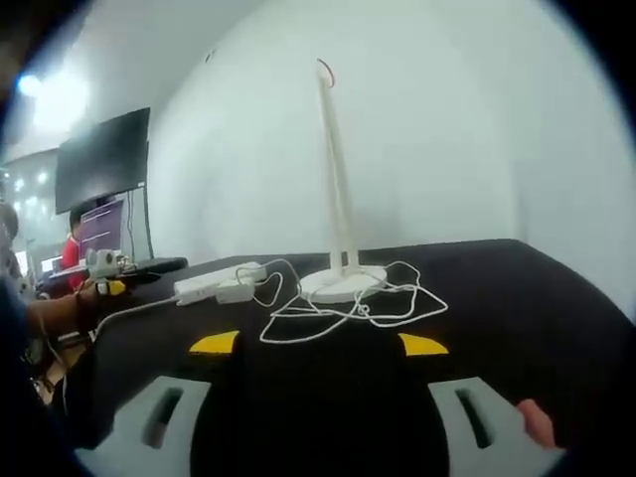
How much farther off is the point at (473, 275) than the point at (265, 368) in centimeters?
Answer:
roughly 10.5 cm
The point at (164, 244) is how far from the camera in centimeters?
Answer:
roughly 166.6 cm
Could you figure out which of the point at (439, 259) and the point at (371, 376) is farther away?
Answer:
the point at (439, 259)
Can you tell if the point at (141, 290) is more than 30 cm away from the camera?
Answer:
yes
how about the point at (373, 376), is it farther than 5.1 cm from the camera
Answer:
yes
